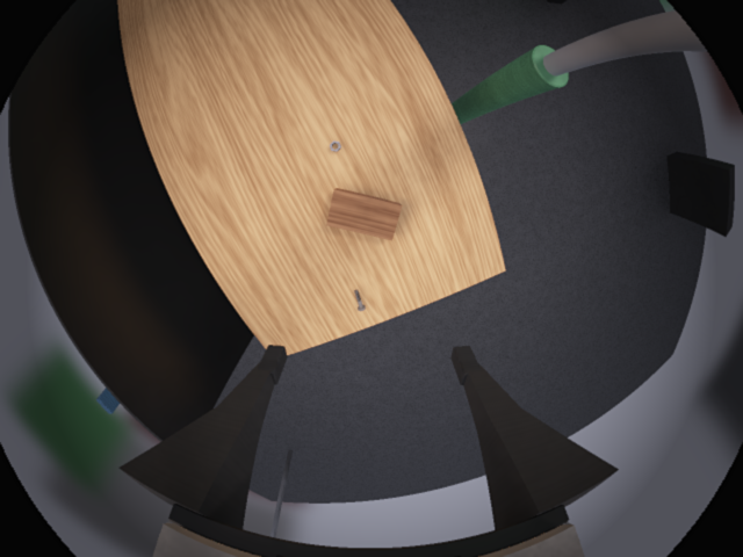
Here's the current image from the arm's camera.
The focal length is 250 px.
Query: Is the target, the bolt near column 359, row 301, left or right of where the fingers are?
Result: Should be left.
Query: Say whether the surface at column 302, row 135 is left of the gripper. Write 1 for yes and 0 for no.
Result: 1
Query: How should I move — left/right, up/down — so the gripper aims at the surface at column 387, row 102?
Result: Jog 0.027 meters right and 0.189 meters up.
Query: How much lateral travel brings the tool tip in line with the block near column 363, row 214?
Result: Should be 0.009 meters left.
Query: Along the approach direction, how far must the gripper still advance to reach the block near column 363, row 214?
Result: About 0.298 meters, forward only.
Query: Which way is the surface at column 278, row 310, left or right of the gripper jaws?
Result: The answer is left.
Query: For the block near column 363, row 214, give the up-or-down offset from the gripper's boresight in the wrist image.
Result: Estimate: 0.008 meters up.
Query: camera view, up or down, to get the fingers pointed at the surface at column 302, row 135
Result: The answer is up.
